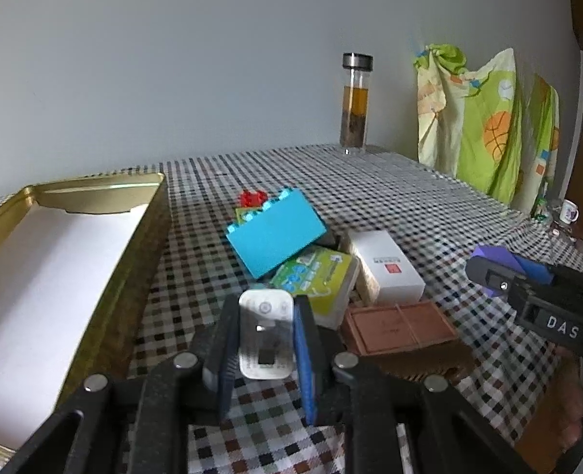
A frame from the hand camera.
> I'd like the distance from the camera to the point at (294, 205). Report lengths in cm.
Around 21.3 cm.
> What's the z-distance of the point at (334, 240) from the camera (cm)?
It's roughly 24.8 cm from the lens.
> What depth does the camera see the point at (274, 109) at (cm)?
Close to 54.9 cm.
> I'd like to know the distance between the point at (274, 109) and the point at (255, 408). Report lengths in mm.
approx 537 mm
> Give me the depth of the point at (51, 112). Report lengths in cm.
That's 34.6 cm.
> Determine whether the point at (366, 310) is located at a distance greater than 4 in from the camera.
yep
